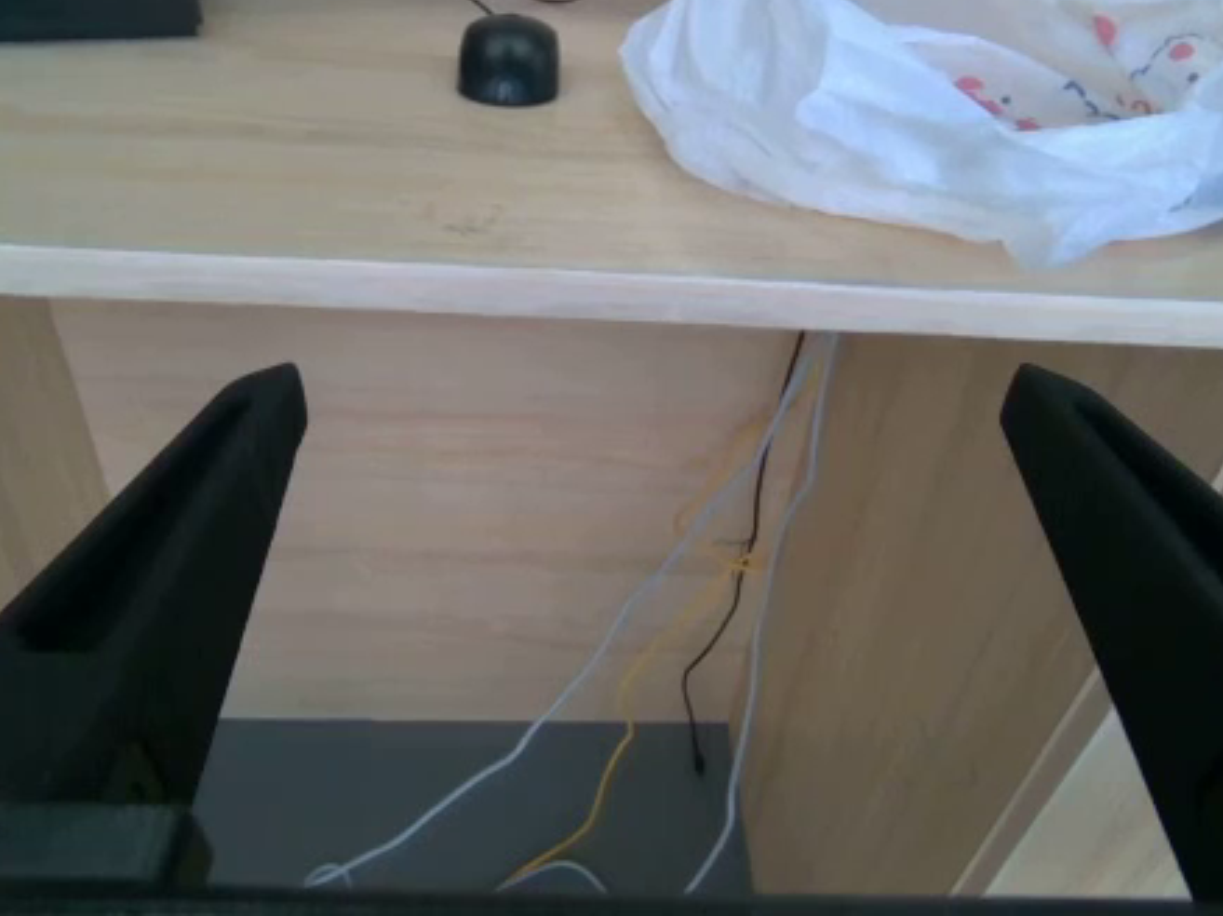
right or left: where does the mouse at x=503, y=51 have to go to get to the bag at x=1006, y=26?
Right
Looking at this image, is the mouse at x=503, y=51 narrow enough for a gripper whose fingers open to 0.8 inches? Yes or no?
No
